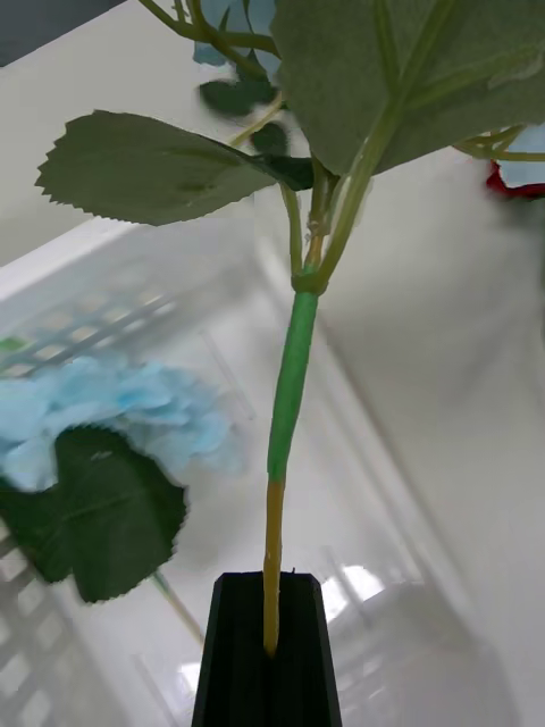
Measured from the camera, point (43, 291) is 22.3 centimeters away.
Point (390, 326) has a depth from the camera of 34.0 centimeters.
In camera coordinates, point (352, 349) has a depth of 33.9 centimeters.
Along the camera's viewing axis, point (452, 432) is 34.2 centimeters out.
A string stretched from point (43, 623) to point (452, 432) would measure 31.7 centimeters.
